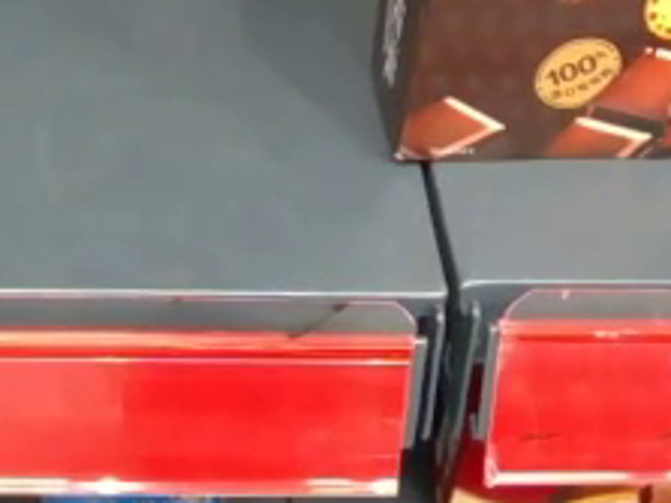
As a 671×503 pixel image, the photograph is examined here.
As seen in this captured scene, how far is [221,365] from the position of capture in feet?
0.698

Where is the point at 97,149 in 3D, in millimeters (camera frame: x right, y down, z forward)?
(-61, -26, 248)

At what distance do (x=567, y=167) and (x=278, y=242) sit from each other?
0.253 ft

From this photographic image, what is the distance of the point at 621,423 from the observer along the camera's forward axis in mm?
229

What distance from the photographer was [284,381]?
216mm

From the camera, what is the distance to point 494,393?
0.728 ft

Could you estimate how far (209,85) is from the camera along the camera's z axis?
270 mm

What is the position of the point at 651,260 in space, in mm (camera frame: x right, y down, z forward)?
(71, 3, 233)

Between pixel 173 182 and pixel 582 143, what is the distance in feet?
0.331

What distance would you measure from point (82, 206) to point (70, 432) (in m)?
0.054

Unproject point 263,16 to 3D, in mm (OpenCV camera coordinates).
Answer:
(-22, -68, 295)

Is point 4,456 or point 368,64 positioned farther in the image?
point 368,64

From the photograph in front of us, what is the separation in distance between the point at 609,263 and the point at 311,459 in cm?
8.1

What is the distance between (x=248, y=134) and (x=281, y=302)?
0.058 meters

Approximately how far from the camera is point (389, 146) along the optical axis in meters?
0.256

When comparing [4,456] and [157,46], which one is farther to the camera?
[157,46]

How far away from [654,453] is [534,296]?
49mm

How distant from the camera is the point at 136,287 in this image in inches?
8.48

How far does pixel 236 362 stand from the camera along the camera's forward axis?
213mm

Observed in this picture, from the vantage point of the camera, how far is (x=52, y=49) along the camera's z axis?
27.6 centimetres
